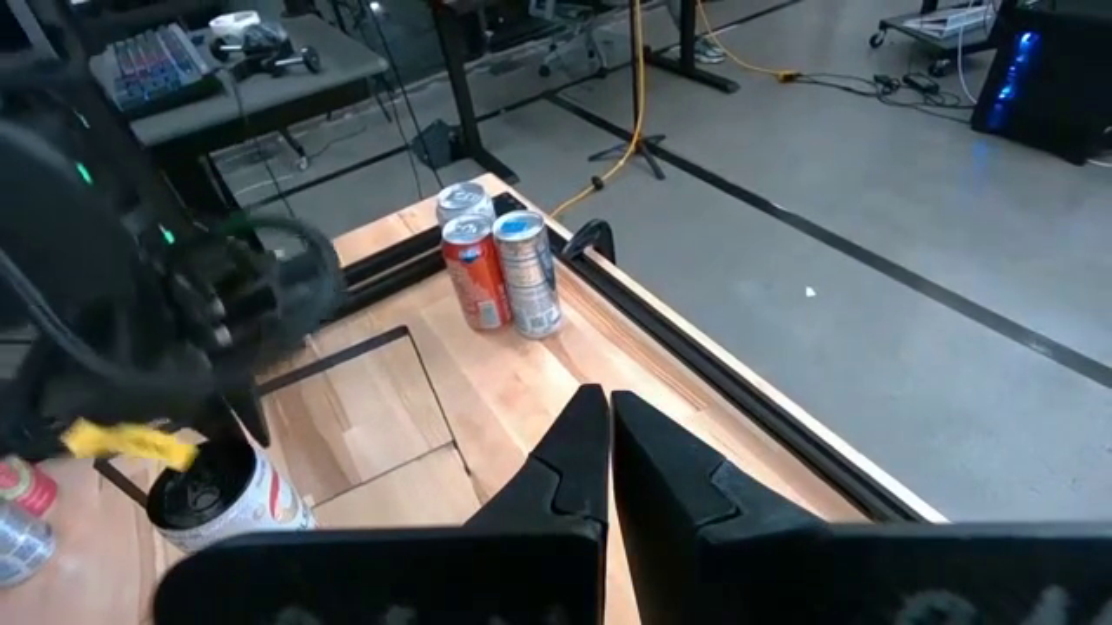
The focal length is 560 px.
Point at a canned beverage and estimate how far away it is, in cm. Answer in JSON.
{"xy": [518, 226], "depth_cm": 55.3}
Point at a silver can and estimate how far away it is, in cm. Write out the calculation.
Position in the image: (461, 200)
Opposite edges: (437, 206), (491, 200)
Size in the image = √((491 − 437)² + (206 − 200)²) = 54 px
Physical size ≈ 6.0 cm
Distance = focal length × physical size ÷ size in the image = 560 × 6.0 ÷ 54 = 62.2 cm
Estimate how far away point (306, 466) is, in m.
0.537
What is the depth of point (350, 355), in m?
0.645
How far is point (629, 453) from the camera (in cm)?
8.3
